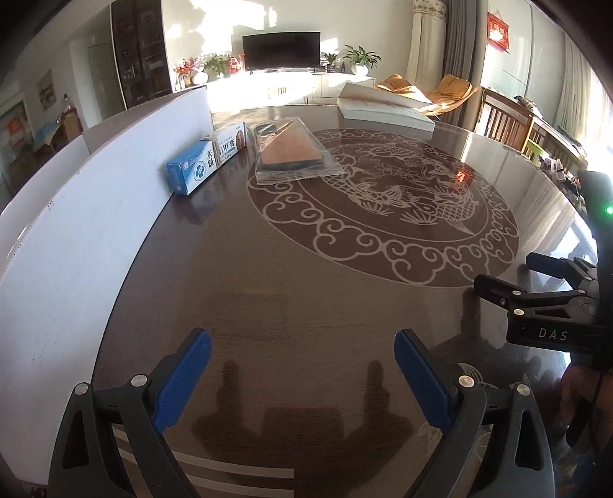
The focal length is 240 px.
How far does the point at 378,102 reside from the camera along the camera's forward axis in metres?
0.436

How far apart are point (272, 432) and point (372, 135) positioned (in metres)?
0.427

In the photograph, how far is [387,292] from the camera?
15.8 cm

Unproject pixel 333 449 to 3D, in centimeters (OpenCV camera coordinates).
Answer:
(1.8, 9.7, 9.7)

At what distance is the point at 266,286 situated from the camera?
0.163 m

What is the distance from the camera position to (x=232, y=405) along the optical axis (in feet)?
0.370

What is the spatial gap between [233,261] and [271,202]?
0.253ft

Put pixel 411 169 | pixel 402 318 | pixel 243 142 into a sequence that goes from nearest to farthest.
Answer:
pixel 402 318 → pixel 411 169 → pixel 243 142

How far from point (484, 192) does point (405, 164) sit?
132 mm

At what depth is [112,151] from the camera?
5.01 inches

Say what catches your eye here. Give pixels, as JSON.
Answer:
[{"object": "white box", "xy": [76, 215]}]

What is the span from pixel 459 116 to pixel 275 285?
110.97 inches

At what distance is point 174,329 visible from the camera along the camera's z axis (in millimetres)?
141

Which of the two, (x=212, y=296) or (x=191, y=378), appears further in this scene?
(x=212, y=296)

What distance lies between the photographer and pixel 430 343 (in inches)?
5.22

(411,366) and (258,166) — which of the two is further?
(258,166)

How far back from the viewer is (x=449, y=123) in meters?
1.825

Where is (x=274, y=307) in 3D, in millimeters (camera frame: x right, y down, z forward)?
(-17, 27, 153)
